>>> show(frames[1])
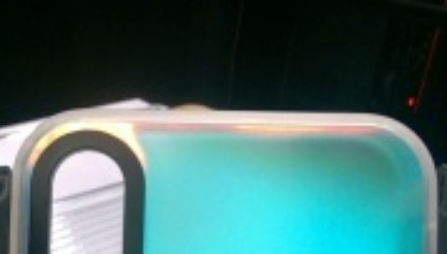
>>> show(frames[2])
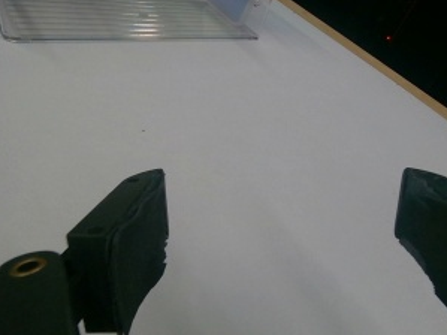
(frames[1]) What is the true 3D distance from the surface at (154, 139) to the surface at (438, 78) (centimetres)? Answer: 193.8
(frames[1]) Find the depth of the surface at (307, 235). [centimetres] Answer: 8.7
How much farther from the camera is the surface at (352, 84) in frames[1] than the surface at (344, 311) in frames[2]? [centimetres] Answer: 151.8
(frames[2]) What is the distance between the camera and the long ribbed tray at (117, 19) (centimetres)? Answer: 32.3
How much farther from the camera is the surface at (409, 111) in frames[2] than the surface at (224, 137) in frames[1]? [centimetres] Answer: 26.8
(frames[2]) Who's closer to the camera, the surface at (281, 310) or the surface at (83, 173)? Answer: surface at (281, 310)
